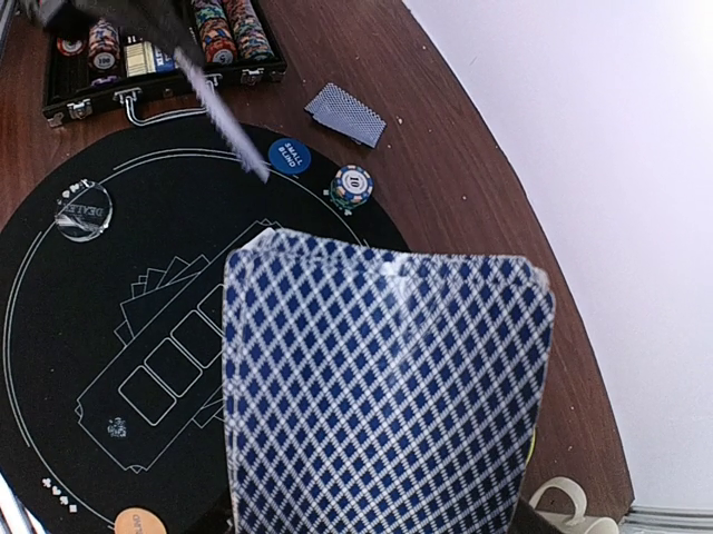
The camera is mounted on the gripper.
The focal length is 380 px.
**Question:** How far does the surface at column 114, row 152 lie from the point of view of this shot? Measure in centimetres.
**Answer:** 32.7

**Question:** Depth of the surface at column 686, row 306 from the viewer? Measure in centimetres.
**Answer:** 37.4

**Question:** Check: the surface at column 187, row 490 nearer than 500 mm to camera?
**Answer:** Yes.

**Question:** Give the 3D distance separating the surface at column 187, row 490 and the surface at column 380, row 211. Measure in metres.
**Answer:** 0.350

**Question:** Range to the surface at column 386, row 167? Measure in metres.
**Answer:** 0.459

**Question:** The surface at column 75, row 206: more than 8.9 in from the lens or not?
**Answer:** Yes.

